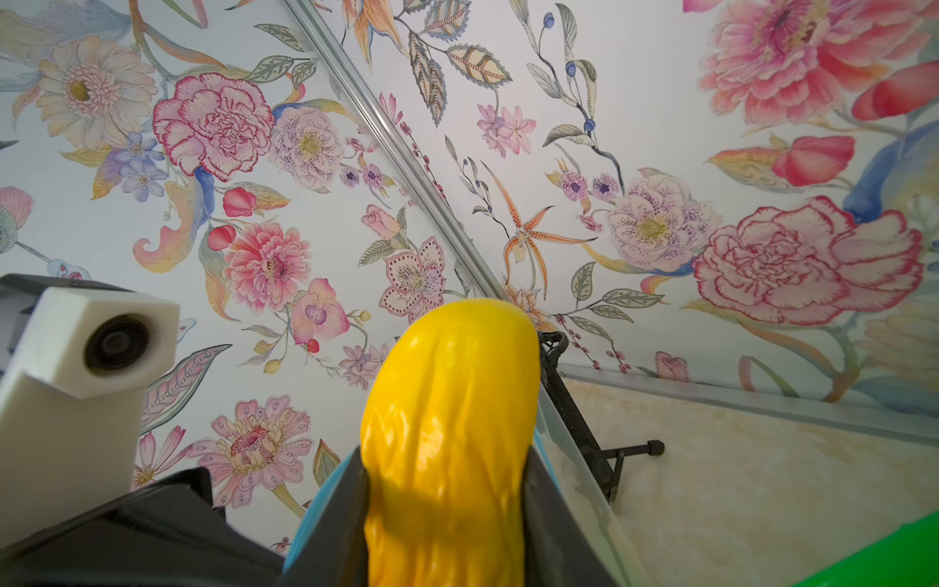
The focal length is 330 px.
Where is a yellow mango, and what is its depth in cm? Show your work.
Position in the image: (451, 408)
Edge pixels: (361, 443), (530, 443)
Span in the image = 530 - 361 = 169 px
Actual span ≈ 4.0 cm
Depth = focal length · actual span / span in the image = 330 · 4.0 / 169 = 7.8 cm
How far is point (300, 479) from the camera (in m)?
0.515
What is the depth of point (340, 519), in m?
0.068
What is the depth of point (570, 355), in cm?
65.0
